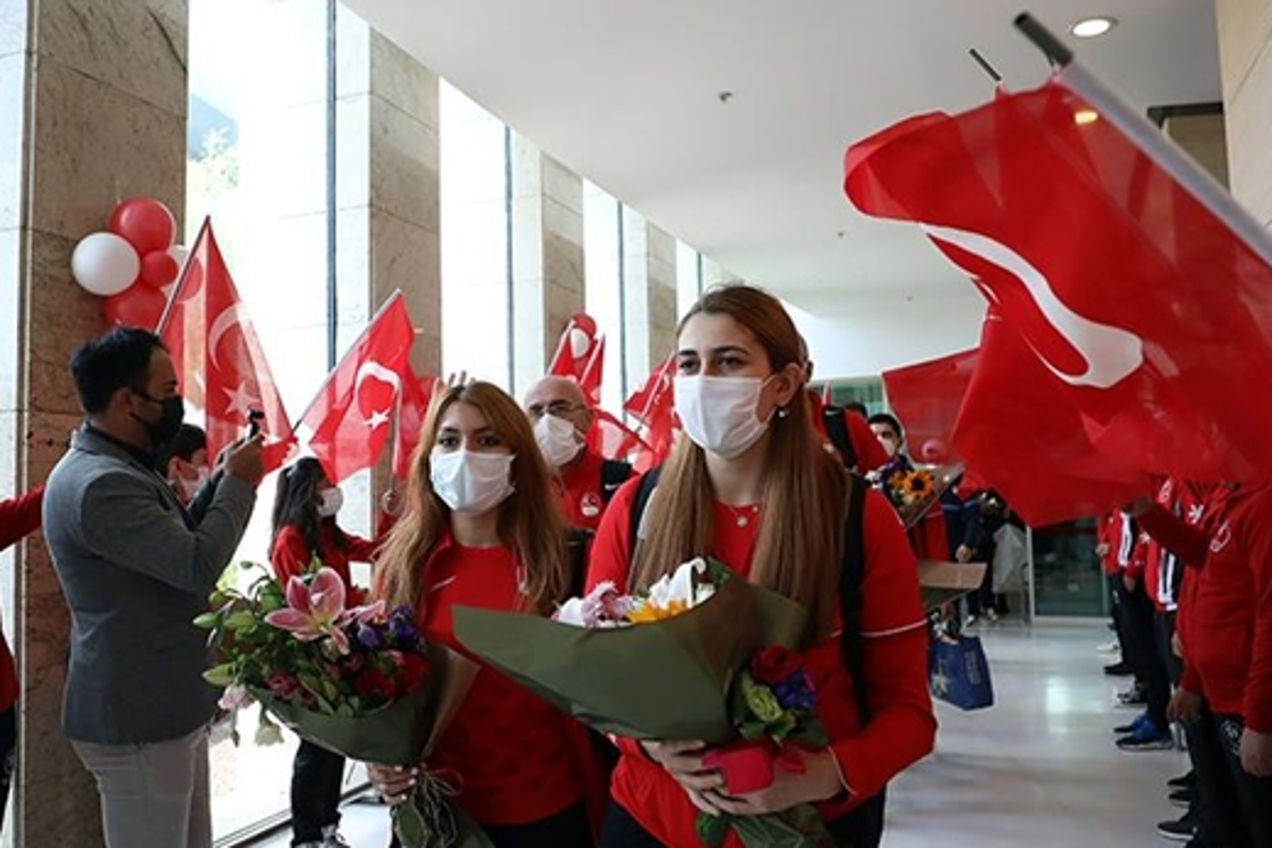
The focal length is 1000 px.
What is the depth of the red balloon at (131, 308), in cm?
367.0
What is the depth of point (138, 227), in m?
3.705
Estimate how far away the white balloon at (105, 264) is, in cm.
357.4
